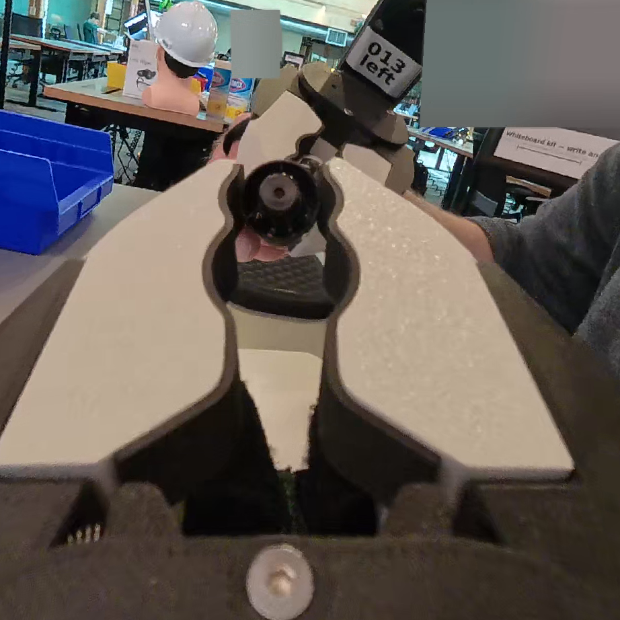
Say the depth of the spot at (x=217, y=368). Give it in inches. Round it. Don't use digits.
Three inches.
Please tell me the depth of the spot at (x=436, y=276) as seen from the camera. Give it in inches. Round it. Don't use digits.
Four inches.
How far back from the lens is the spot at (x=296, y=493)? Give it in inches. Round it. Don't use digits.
Thirteen inches.
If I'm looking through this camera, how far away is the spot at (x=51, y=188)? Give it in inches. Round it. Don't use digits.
Nineteen inches.
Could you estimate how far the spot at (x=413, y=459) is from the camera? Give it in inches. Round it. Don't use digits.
Three inches.
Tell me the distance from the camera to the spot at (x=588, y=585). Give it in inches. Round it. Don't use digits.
Two inches.
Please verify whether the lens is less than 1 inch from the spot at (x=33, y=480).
No.
